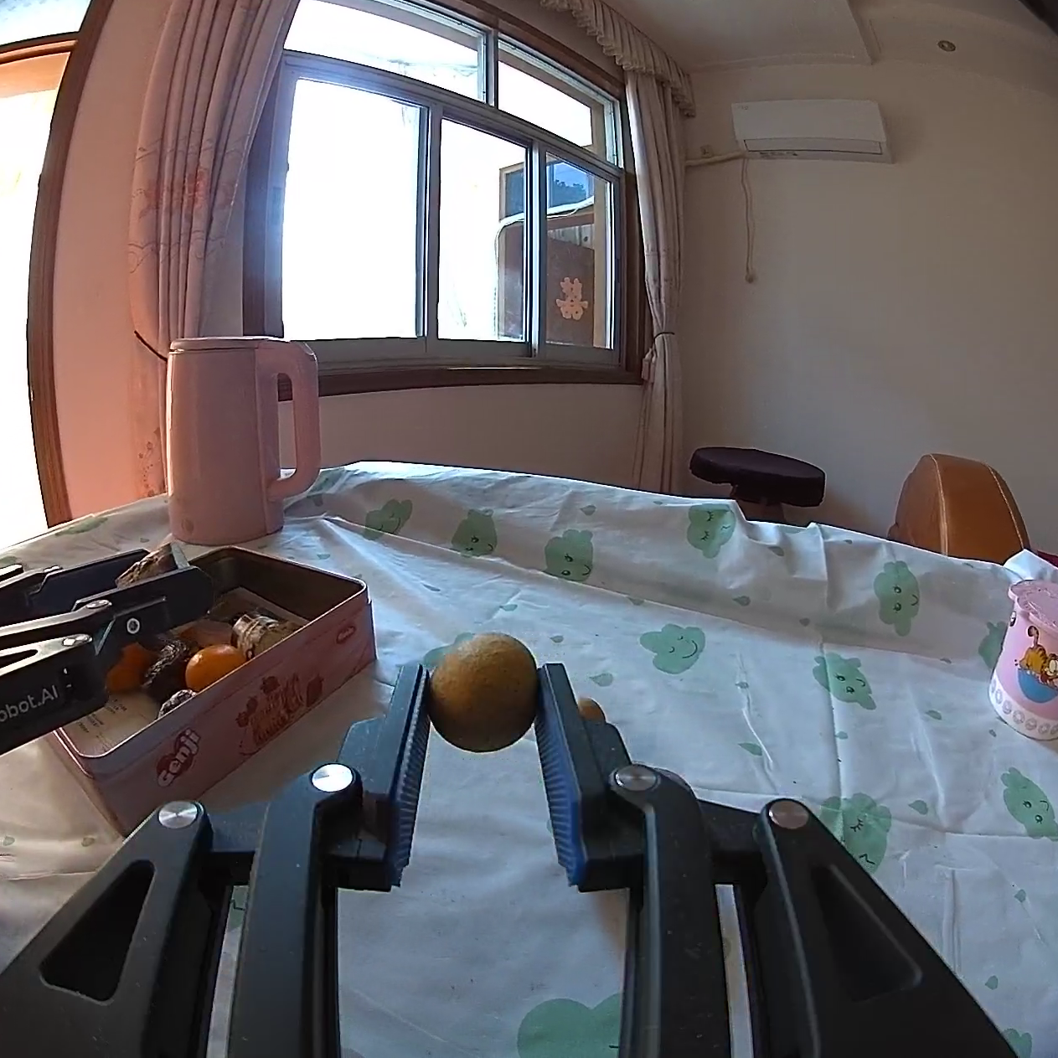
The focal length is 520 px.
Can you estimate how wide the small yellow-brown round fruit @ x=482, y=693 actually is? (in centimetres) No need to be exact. 2
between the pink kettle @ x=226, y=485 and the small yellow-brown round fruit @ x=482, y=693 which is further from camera pink kettle
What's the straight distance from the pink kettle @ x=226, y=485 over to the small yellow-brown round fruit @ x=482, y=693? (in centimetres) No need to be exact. 47
